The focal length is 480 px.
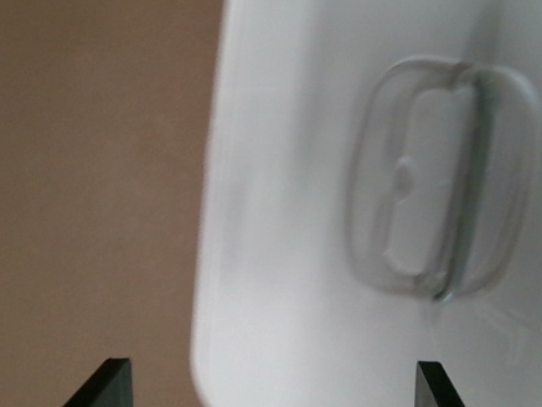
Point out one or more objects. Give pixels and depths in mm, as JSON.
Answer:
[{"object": "lid", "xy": [303, 196], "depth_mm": 242}]

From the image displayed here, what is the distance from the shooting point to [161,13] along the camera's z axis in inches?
13.78

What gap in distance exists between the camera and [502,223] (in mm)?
250

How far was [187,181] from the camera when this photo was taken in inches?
14.84

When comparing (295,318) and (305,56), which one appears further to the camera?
(295,318)

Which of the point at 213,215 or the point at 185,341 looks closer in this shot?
the point at 213,215

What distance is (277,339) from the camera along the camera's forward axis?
0.834 feet

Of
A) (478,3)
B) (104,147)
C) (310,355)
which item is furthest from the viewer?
(104,147)

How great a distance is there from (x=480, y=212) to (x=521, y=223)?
0.076 ft

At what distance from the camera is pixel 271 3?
0.22m

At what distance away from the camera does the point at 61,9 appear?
0.35 m

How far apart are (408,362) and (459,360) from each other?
1.12 inches

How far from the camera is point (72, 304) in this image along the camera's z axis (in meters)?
0.39

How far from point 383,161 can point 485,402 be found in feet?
0.49

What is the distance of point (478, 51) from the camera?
233mm

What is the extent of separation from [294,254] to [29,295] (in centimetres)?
25.0

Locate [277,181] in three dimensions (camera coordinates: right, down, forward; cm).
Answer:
(0.3, -1.1, 24.0)

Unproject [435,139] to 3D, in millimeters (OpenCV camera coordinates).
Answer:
(87, -33, 245)
